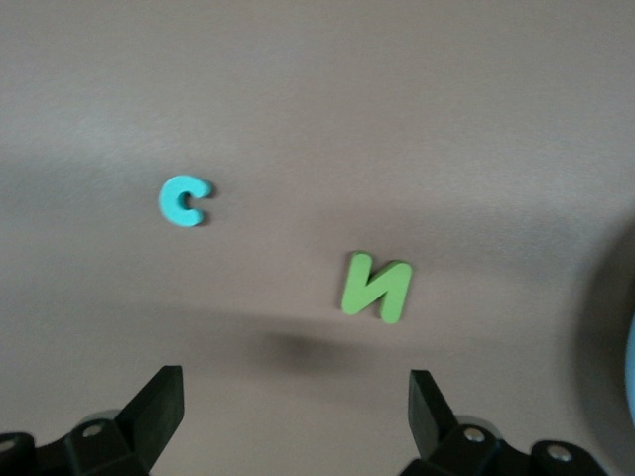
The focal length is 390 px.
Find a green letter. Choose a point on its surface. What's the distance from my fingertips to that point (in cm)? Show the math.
Where the fingertips would meet: at (296, 387), depth ≈ 16.4 cm
Green letter: at (389, 285), depth ≈ 19.0 cm
Forward = object depth - fingertip depth = 19.0 - 16.4 = 2.6 cm
Right of the fingertips ≈ 4.4 cm
Down from the fingertips ≈ -4.1 cm
Total distance = √(forward² + right² + down²) = √(2.6² + 4.4² + (-4.1)²) = 6.6 cm
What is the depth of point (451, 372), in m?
0.20
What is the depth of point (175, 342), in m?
0.20
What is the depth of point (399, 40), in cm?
18.3
